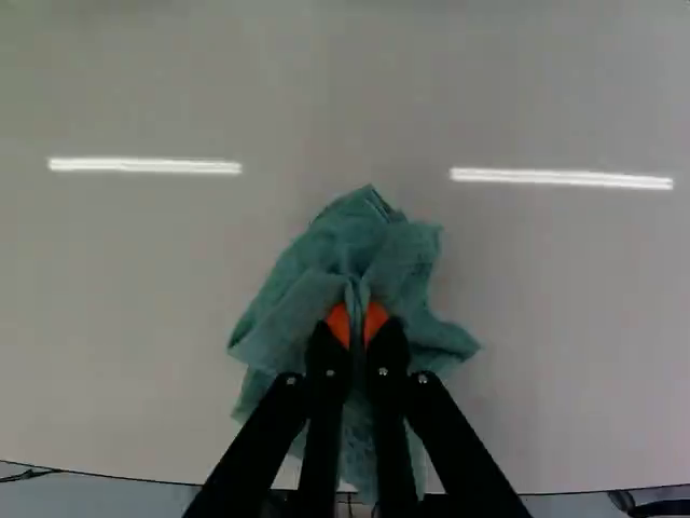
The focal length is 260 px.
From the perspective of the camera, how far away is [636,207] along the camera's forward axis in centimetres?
20.8

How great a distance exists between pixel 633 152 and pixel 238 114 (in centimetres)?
33.9

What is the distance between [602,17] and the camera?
21.8 centimetres

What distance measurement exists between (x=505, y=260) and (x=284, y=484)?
254 millimetres

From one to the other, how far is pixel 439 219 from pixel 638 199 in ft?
0.555

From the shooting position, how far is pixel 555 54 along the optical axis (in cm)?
21.7

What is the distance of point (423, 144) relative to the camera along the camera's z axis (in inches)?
8.53

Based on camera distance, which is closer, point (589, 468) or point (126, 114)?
point (589, 468)

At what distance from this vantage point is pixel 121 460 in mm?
206

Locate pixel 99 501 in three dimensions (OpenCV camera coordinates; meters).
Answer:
(-0.935, 0.855, 0.887)

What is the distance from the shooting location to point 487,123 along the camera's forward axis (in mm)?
216

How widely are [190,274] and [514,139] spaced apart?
0.295m

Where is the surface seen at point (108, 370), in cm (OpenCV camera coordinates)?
(-20.6, 8.5, 21.0)

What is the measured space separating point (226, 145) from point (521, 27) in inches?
10.97

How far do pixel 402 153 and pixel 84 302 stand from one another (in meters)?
0.298

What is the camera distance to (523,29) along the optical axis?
22.0 cm

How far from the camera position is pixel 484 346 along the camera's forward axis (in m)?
0.206

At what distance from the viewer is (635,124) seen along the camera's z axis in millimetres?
211

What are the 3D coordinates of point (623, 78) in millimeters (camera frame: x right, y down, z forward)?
(237, -168, 214)

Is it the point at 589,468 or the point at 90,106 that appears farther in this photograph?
the point at 90,106
